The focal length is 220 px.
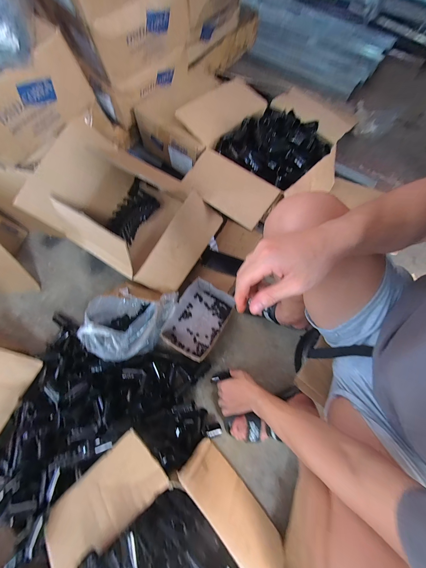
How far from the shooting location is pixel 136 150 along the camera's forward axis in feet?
2.810

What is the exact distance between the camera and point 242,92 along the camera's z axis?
732 millimetres

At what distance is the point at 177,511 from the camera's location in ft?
1.466

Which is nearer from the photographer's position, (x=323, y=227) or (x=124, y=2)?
(x=323, y=227)

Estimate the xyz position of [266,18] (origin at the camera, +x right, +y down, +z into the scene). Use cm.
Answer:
(32.4, -162.4, 132.0)

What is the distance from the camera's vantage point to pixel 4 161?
554 millimetres

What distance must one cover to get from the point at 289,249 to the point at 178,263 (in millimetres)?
469

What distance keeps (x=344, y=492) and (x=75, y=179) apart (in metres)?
0.933

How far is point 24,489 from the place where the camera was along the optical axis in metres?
0.480

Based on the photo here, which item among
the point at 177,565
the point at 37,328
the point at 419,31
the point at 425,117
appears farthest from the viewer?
the point at 419,31

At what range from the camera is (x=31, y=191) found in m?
0.615

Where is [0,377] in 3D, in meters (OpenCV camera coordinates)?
(-0.554, 0.245, 0.564)

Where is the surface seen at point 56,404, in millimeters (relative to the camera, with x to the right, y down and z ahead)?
(-376, 292, 521)

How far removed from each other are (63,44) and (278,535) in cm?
127.9

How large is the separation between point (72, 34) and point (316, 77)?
1104 mm

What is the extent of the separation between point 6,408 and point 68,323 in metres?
0.248

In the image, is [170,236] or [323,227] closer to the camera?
[323,227]

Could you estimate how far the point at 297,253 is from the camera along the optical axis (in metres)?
0.244

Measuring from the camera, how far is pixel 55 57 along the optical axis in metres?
0.527

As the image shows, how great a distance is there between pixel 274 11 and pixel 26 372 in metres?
2.242

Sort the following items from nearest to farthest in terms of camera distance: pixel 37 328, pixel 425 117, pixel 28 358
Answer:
pixel 28 358, pixel 37 328, pixel 425 117

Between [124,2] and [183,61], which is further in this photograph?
[183,61]

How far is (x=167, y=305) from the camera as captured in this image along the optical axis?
0.612 m
